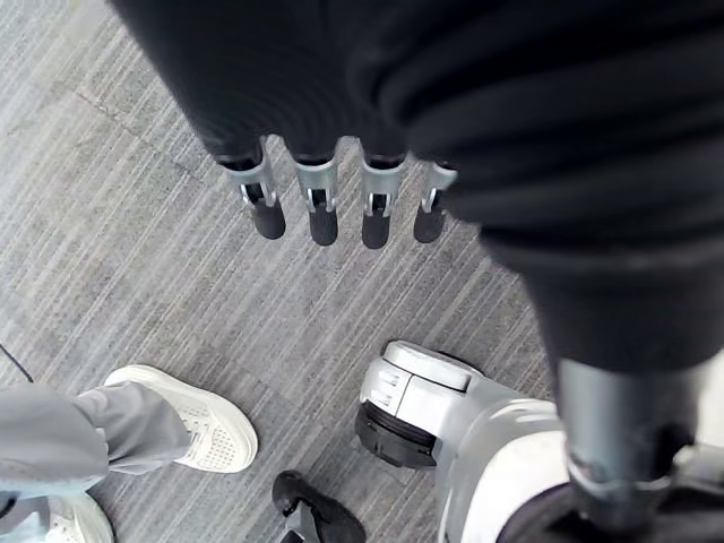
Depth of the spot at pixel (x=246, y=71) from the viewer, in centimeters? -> 6.6 centimeters
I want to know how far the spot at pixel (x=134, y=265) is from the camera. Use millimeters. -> 531 millimeters
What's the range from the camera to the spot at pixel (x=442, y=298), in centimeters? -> 54.0 centimeters
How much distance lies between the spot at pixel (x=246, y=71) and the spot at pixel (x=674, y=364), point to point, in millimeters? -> 102 millimeters
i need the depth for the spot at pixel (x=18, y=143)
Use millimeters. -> 522 millimeters
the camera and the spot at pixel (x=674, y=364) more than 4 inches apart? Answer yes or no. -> no
